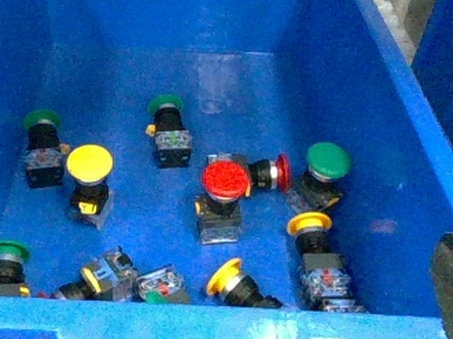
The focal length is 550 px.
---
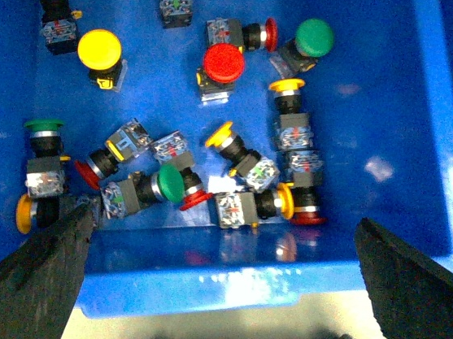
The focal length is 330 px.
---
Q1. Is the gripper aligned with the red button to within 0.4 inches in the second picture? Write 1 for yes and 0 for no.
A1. 0

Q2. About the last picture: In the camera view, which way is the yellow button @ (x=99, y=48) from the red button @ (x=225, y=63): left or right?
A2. left

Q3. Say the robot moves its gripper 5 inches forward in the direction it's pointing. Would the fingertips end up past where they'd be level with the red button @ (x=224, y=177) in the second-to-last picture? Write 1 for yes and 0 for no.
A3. 0

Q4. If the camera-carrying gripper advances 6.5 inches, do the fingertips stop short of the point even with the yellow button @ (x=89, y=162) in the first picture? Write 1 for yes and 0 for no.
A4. 1

